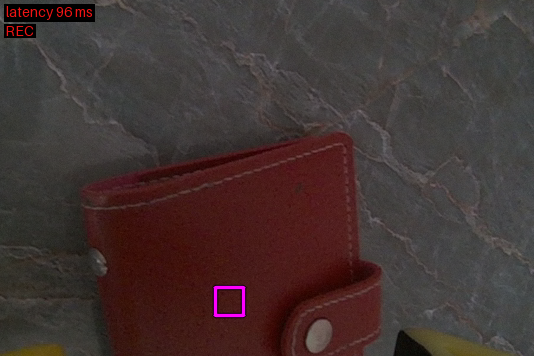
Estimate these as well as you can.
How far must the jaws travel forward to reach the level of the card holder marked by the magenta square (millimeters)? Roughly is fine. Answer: ~21 mm
